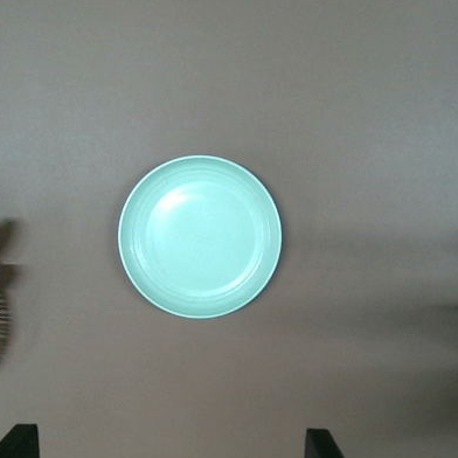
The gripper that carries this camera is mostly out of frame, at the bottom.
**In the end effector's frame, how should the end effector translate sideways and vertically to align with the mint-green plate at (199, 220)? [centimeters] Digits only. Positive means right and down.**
[0.7, -10.5]

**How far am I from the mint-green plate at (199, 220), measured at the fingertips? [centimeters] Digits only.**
42.6

